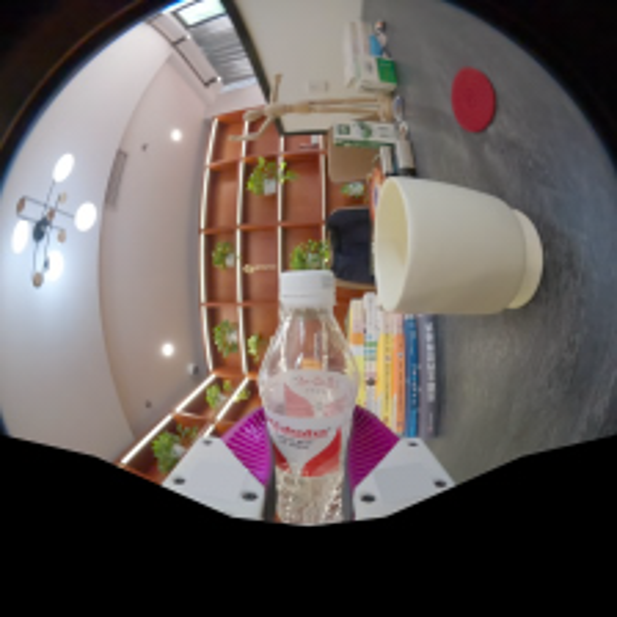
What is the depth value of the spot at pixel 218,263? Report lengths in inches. 92.4 in
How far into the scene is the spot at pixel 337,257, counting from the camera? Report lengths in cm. 103.2 cm
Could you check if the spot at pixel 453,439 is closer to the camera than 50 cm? yes
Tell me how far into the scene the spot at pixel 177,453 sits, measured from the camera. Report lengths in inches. 47.4 in
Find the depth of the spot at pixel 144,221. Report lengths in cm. 159.4 cm
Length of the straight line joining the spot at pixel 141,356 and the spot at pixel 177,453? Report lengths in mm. 882 mm
